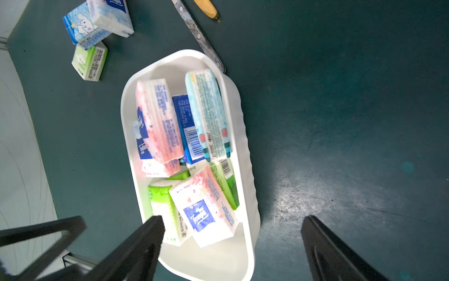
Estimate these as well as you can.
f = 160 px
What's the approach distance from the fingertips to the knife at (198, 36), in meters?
About 0.188 meters.

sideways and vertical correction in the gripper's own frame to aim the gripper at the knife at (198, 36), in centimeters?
Shift 4.6 centimeters to the left and 10.7 centimeters up.

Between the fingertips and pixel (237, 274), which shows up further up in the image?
In the image, the fingertips appear further up.

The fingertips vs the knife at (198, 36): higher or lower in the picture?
In the picture, the fingertips appear lower than the knife at (198, 36).

